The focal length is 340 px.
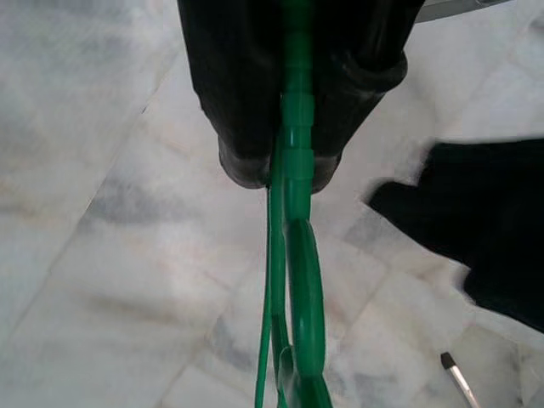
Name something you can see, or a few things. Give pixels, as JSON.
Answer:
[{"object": "green hanger", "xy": [296, 256]}]

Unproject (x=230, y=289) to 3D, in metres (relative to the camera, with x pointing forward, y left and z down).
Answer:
(0.679, 0.078, 0.166)

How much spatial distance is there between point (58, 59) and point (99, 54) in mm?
74

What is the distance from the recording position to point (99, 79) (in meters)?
0.590

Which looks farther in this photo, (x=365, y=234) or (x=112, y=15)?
(x=365, y=234)

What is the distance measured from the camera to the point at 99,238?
0.638 metres

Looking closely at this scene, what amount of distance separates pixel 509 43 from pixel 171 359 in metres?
0.945

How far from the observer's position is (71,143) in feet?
1.980

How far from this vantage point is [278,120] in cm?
6.9

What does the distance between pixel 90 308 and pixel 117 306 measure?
2.06 inches

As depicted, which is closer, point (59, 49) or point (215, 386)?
point (59, 49)

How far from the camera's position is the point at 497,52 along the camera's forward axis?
2.200 feet

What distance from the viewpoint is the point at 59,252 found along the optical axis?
2.086ft

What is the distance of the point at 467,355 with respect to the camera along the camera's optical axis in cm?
81.2

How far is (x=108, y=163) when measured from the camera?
612 millimetres

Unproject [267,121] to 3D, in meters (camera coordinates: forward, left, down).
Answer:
(0.069, 0.000, -0.018)

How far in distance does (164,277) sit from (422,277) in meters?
0.556
